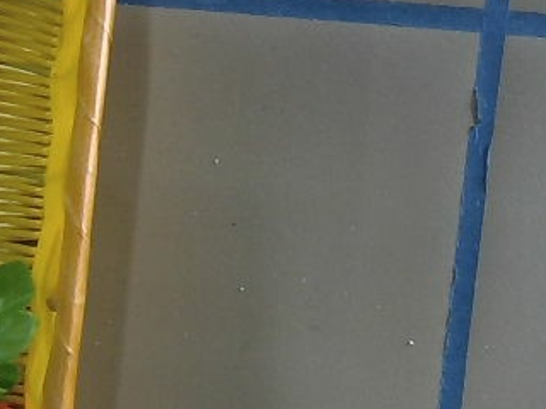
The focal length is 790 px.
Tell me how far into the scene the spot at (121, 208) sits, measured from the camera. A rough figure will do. Around 0.35 m
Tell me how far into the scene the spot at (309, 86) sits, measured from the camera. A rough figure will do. Around 0.34 m
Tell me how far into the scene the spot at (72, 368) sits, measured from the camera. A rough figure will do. Around 0.29 m
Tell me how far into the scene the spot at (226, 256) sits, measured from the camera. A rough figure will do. Around 0.35 m
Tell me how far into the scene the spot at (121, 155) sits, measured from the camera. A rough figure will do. Around 0.35 m
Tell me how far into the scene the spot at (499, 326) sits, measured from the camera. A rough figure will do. Around 0.34 m
